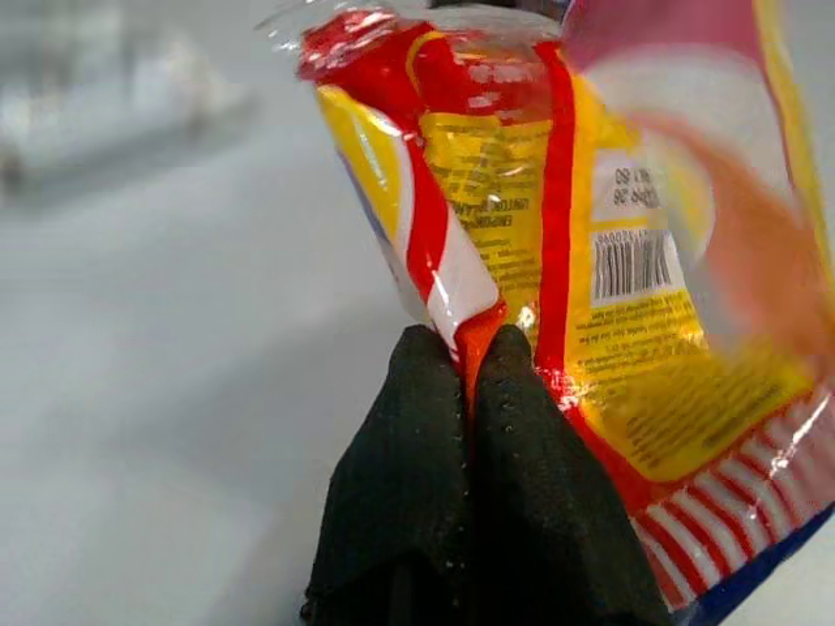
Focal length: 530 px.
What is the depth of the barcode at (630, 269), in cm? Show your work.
True size ≈ 1.5 cm
Edges: (626, 231), (633, 293)
Apparent size = √((633 - 626)² + (293 - 231)²) = 62 px
Depth = focal length · true size / apparent size = 530 · 1.5 / 62 = 12.8 cm
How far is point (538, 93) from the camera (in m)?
0.12
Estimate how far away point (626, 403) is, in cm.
11.8
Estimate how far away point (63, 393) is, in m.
0.15
